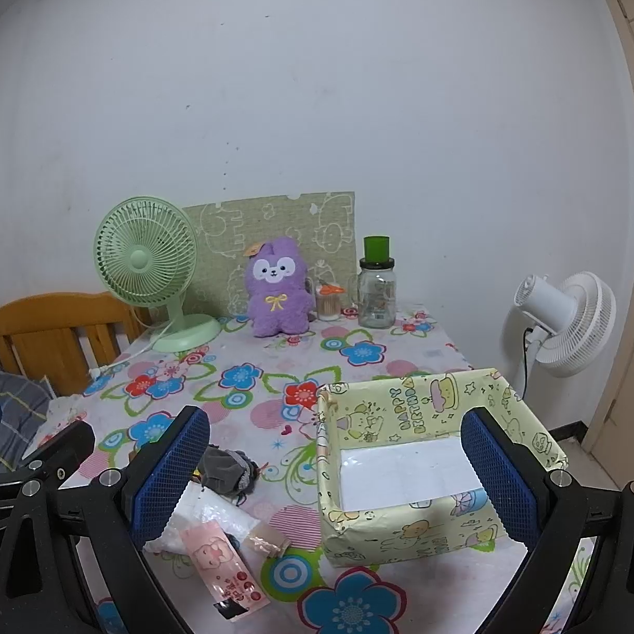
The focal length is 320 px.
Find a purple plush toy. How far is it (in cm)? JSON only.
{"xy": [280, 303], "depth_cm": 64.6}
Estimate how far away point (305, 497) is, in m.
0.296
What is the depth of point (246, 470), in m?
0.292
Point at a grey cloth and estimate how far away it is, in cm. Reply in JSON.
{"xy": [228, 472], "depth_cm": 27.2}
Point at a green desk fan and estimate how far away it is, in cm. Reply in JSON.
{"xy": [144, 241], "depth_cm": 49.0}
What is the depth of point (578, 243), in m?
0.764
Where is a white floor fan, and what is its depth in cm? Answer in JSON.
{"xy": [575, 314], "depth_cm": 62.4}
